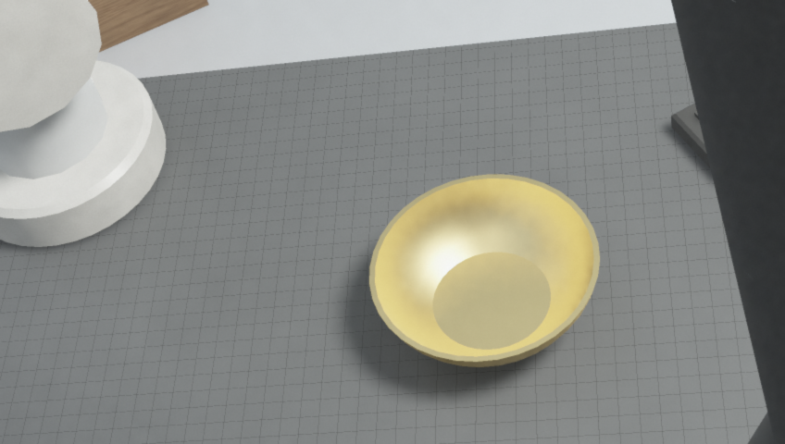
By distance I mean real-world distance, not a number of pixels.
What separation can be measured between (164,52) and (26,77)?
1148 mm

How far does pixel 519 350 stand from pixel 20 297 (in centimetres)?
30.8

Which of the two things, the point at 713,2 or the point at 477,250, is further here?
the point at 477,250

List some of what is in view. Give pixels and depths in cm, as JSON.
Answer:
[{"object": "bowl", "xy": [484, 269], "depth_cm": 80.3}]

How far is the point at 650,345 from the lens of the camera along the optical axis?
75.8cm

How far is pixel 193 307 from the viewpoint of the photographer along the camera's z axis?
0.829m

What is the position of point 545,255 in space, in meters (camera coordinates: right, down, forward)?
(0.083, 0.018, 0.795)

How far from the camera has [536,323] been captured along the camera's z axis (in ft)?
2.541

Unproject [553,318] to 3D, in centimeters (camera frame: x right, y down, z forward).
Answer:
(8.4, 5.0, 77.0)

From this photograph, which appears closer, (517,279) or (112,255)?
(517,279)

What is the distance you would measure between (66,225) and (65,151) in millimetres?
43

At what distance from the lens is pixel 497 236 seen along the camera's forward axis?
0.809 m

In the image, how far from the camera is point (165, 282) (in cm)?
84.4

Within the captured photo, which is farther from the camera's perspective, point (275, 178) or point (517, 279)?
point (275, 178)

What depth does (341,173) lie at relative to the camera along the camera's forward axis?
87.1 cm

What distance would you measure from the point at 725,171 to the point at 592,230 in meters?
0.356

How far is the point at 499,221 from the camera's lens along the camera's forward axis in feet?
2.650

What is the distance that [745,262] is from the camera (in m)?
0.435
